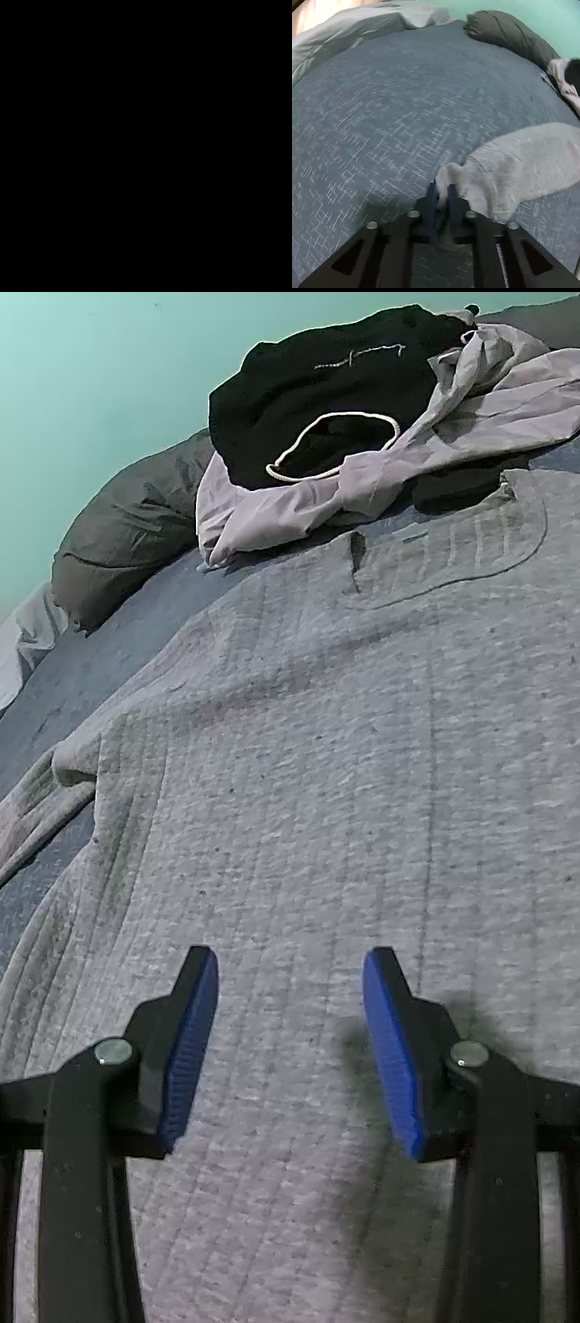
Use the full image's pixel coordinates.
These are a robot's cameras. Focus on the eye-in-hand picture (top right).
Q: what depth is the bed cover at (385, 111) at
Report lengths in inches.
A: Estimated at 7 in.
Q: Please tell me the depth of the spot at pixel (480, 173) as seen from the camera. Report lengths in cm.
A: It's roughly 13 cm from the lens.
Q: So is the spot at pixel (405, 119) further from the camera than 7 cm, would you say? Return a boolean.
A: true
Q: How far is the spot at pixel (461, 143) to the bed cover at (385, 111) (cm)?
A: Approximately 11 cm.
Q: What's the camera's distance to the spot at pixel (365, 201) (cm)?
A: Its depth is about 11 cm.
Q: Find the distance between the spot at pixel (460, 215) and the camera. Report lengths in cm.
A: Somewhere near 8 cm.
